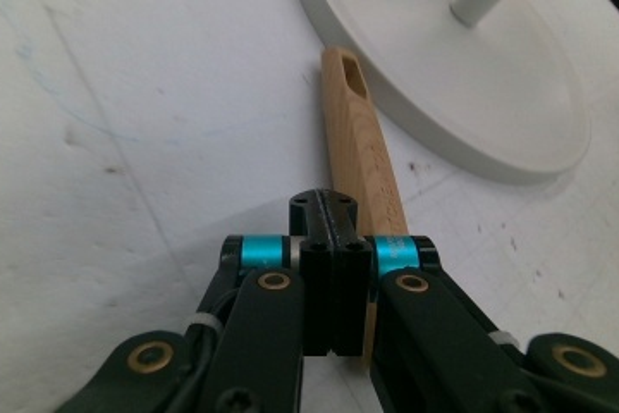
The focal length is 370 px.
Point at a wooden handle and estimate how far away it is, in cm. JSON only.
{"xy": [363, 176], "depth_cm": 11.0}
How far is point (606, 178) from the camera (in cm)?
23.5
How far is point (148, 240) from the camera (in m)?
0.100
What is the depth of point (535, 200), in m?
0.189
